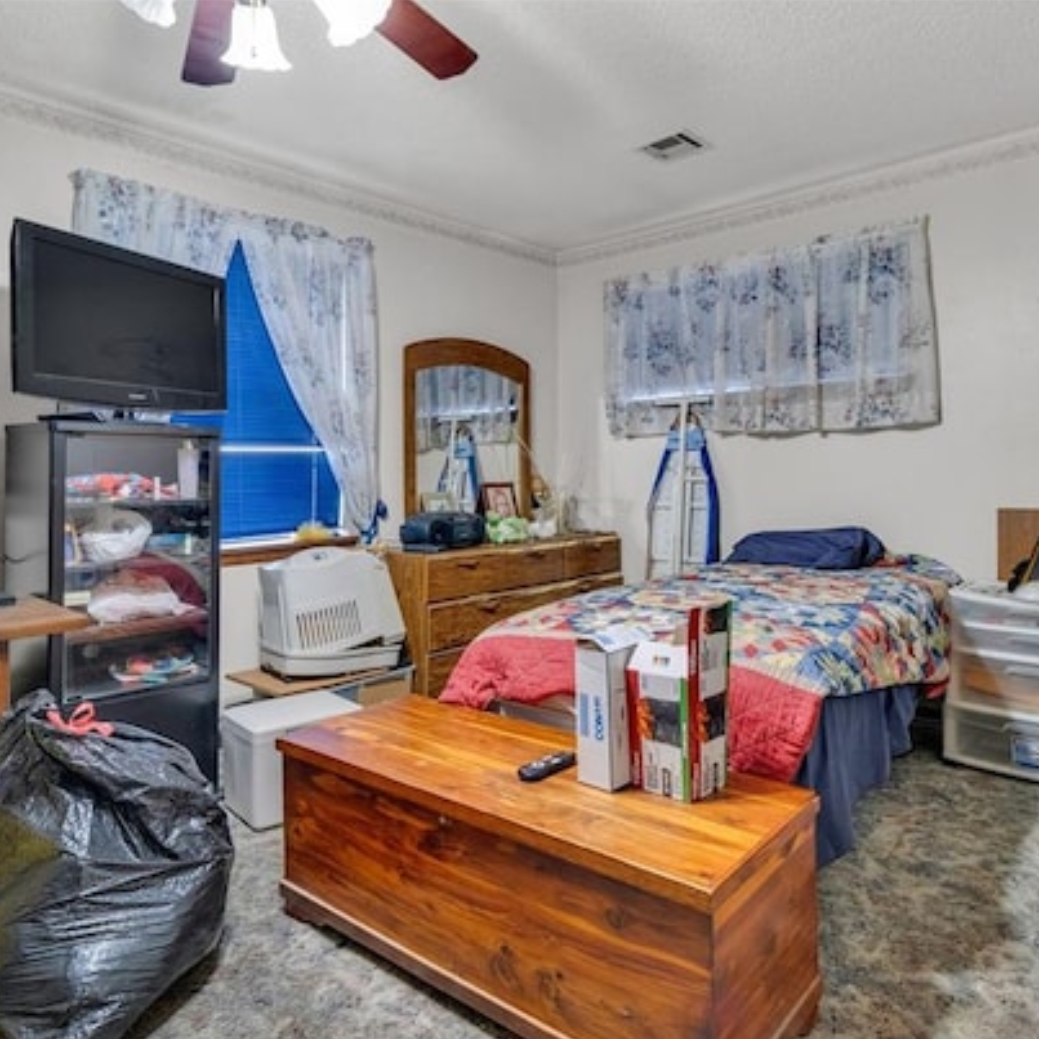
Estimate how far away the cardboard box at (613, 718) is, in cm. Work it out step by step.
Edges: (612, 626), (595, 789)
Actual size parallel to the image plane ≈ 32.5 cm
Size in pixels = √((612 - 595)² + (789 - 626)²) = 164 px
Focal length ≈ 830 px
Distance = focal length × actual size / size in pixels = 830 × 32.5 / 164 = 164.5 cm
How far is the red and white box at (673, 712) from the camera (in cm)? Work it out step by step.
Edges: (697, 603), (690, 802)
Actual size parallel to the image plane ≈ 37.9 cm
Size in pixels = √((697 - 690)² + (802 - 603)²) = 199 px
Distance = focal length × actual size / size in pixels = 830 × 37.9 / 199 = 158.1 cm
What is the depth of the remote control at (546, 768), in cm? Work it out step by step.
Edges: (517, 778), (574, 753)
Actual size parallel to the image plane ≈ 13.3 cm
Size in pixels = √((574 - 517)² + (778 - 753)²) = 62 px
Distance = focal length × actual size / size in pixels = 830 × 13.3 / 62 = 178.0 cm
